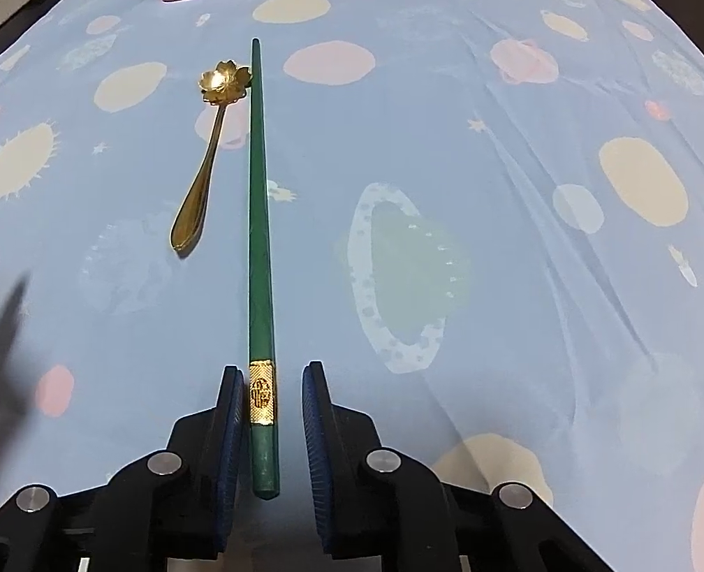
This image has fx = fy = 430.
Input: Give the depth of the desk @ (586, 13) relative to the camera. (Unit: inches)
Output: The desk @ (586, 13) lies at roughly 10.0 inches from the camera.
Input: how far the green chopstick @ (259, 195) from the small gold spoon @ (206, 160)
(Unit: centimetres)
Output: Going straight from the green chopstick @ (259, 195) to the small gold spoon @ (206, 160) covers 3.6 centimetres.
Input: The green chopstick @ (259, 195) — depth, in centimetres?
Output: From the lens, the green chopstick @ (259, 195) is about 16.4 centimetres away.
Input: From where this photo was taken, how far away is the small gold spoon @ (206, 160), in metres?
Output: The small gold spoon @ (206, 160) has a depth from the camera of 0.177 metres.
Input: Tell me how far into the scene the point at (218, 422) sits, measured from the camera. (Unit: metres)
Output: The point at (218, 422) lies at roughly 0.090 metres from the camera.
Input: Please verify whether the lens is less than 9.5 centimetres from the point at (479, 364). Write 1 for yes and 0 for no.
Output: 0
